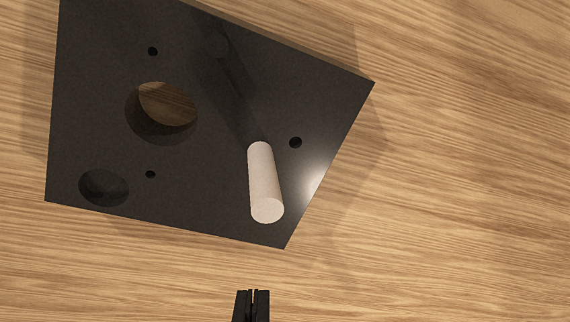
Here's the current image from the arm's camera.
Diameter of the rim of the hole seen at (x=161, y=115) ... 1.6 inches
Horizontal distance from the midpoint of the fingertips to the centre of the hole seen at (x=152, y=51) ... 4.0 inches
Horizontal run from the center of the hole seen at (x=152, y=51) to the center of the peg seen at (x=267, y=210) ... 3.3 inches
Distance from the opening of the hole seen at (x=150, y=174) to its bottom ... 0.2 inches
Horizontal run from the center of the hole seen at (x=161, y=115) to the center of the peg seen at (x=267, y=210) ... 2.5 inches
